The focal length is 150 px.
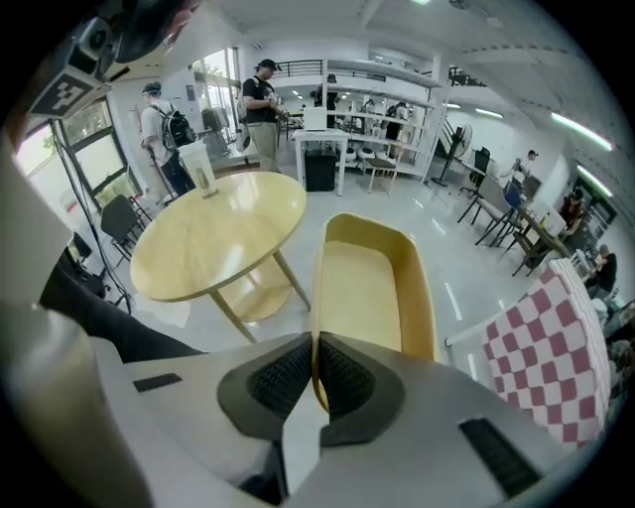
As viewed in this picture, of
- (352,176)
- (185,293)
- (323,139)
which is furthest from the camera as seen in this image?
(352,176)

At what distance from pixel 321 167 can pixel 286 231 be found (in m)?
1.785

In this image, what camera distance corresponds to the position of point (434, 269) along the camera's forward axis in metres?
1.136

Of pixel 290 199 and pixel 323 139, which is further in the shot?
pixel 323 139

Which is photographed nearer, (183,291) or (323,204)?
(183,291)

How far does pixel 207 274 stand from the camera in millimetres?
255

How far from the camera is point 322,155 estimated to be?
1.630m

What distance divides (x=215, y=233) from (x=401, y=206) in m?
2.096

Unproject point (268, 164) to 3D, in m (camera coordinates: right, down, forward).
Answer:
(-0.673, -1.284, 1.818)

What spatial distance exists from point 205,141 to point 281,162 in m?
2.076

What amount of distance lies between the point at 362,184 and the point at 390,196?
0.506m

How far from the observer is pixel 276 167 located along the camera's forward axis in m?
1.938

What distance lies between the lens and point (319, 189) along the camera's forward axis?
6.445 ft

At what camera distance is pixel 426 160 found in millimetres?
2321

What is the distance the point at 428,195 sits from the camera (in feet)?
6.776

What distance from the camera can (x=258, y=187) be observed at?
18.84 inches

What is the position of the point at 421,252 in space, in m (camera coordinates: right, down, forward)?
(1.004, -0.041, 1.266)
